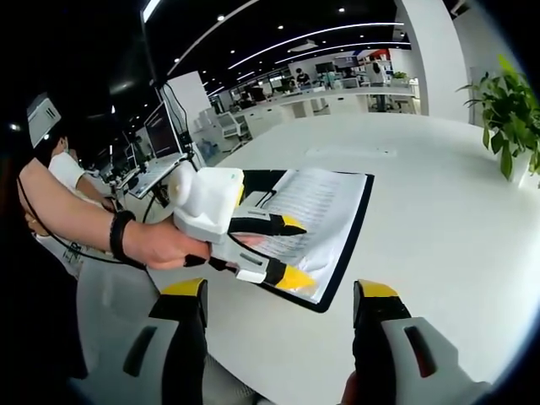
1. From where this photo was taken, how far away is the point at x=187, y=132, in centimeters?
Around 371.2 cm.
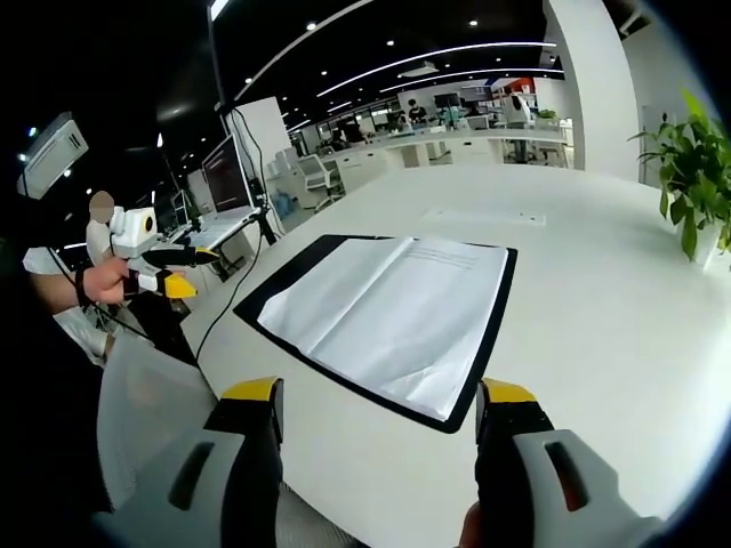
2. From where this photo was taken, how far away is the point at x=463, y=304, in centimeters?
Around 29.4 cm.
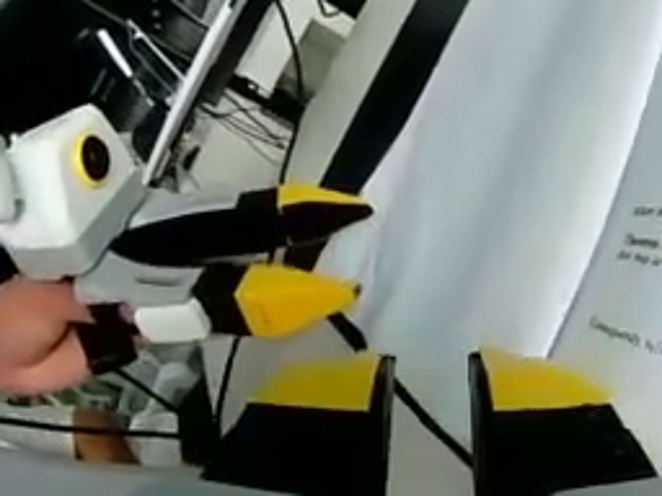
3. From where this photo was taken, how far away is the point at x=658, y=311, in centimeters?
Around 9.9 cm.
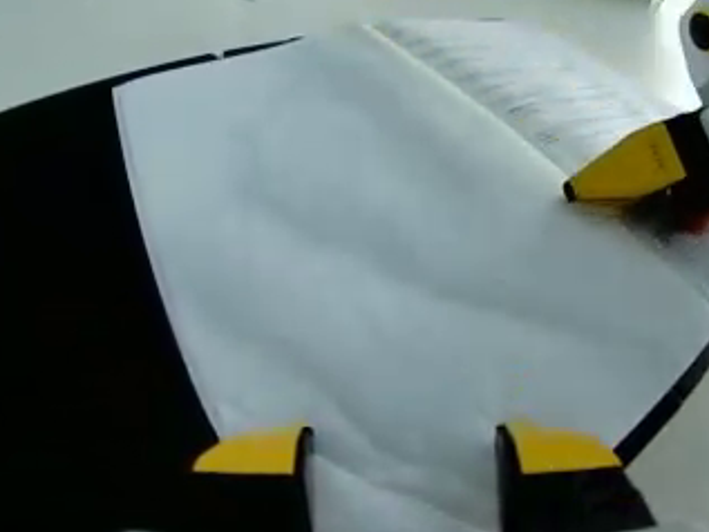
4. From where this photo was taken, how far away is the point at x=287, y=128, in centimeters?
Around 22.8 cm.
